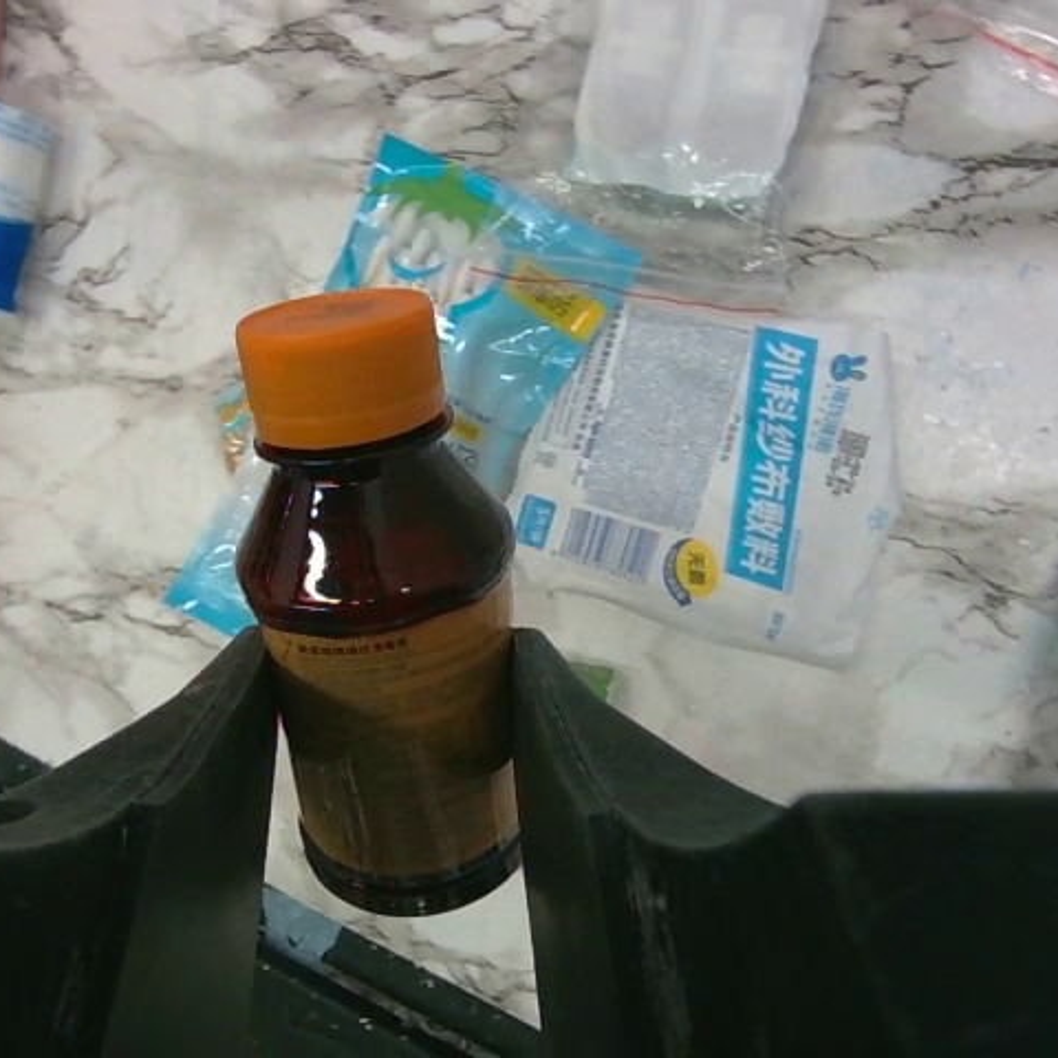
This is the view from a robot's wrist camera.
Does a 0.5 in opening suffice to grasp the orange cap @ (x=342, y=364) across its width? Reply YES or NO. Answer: NO
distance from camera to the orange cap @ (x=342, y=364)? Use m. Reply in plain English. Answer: The orange cap @ (x=342, y=364) is at a depth of 0.11 m.
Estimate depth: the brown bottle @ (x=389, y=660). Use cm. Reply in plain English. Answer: The estimated depth of the brown bottle @ (x=389, y=660) from the camera is 12 cm.
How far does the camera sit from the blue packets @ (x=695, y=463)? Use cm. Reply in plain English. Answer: The blue packets @ (x=695, y=463) lies at roughly 26 cm from the camera.
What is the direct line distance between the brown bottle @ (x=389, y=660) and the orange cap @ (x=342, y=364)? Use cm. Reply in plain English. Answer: The distance from the brown bottle @ (x=389, y=660) to the orange cap @ (x=342, y=364) is 4 cm.
